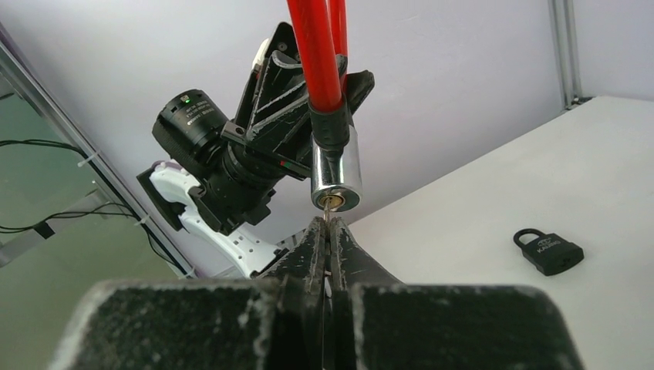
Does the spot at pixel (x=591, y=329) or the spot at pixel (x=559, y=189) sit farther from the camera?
The spot at pixel (x=559, y=189) is the more distant one.
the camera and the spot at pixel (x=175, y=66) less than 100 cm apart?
yes
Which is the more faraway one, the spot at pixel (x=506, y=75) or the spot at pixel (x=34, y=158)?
My answer is the spot at pixel (x=506, y=75).
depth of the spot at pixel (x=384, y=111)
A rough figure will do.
About 74 cm.
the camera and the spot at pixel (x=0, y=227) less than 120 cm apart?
yes
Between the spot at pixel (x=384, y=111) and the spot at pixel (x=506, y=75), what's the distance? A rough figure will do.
Roughly 31 cm in a straight line.
